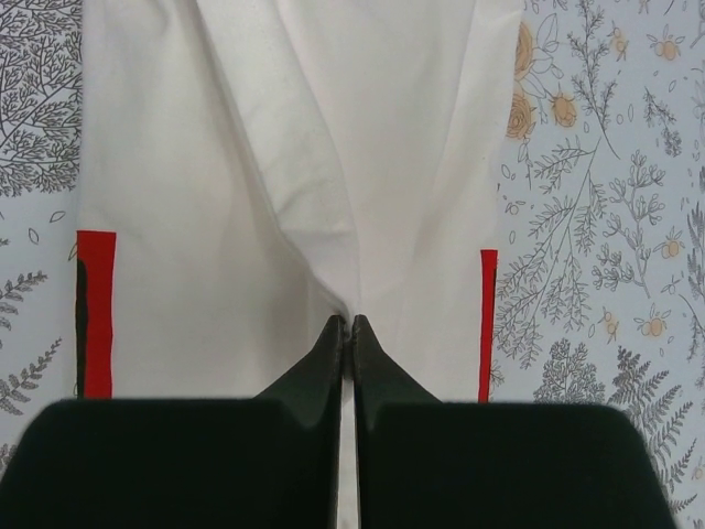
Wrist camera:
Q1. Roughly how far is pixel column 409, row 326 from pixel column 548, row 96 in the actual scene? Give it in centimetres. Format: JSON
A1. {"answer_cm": 17.1}

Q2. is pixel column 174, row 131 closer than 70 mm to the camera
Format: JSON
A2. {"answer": false}

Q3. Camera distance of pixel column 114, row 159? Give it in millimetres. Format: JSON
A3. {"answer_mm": 169}

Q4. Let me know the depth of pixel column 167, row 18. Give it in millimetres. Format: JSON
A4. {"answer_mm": 171}

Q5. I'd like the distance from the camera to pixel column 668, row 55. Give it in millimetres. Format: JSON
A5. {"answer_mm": 299}

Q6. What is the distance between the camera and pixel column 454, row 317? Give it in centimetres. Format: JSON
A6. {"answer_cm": 23.0}

